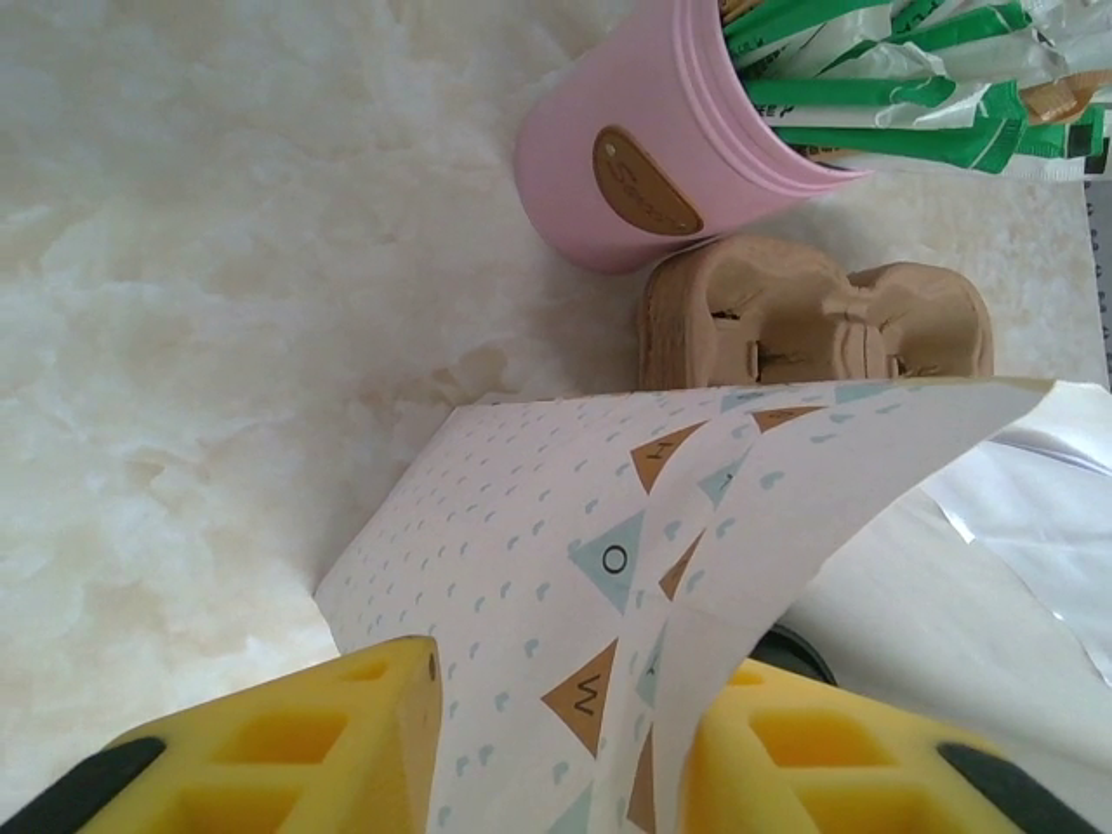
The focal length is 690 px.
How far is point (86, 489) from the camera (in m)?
0.266
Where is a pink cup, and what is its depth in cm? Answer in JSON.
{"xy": [647, 157], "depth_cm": 26.5}
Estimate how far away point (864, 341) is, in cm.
34.1
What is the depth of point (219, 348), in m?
0.289
